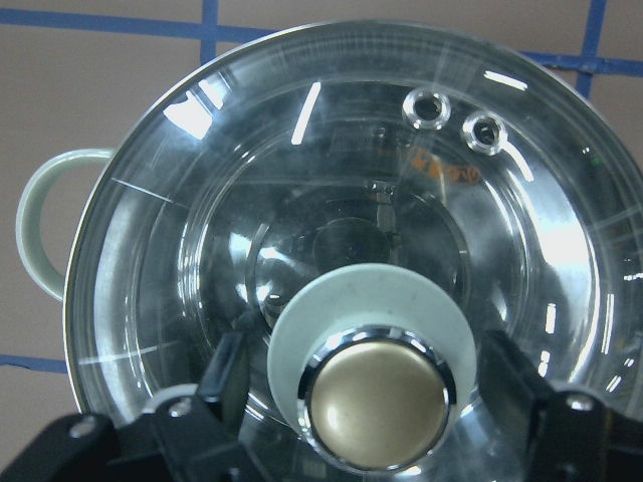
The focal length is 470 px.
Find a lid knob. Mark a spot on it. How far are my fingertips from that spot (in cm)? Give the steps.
Where the fingertips would meet: pixel (363, 353), depth ≈ 15.9 cm
Lid knob: pixel (376, 403), depth ≈ 13.0 cm
Forward = object depth - fingertip depth = 13.0 - 15.9 = -2.9 cm
Right of the fingertips ≈ 0.1 cm
Down from the fingertips ≈ 0.7 cm
Total distance = sqrt(forward^2 + right^2 + down^2) = sqrt((-2.9)^2 + 0.1^2 + 0.7^2) = 3.0 cm
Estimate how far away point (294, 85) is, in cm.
17.9
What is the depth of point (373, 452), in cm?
13.1
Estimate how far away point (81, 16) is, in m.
0.300
